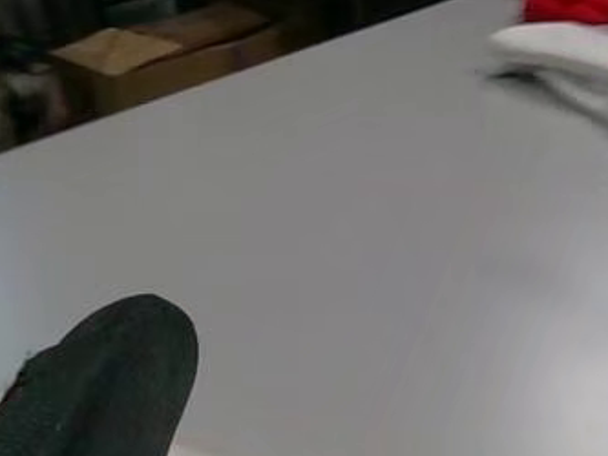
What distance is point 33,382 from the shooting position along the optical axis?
0.07m

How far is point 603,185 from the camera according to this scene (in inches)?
16.30

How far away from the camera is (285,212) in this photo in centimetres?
44.1

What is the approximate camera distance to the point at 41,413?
0.229 feet

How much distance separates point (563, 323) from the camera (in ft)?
1.03

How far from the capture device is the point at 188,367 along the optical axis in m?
0.10

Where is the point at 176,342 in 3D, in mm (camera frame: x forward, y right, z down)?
(97, -16, 15)

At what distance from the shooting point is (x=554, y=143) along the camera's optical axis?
469 millimetres

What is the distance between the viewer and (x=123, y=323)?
0.286 ft

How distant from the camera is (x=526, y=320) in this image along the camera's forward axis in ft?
1.05
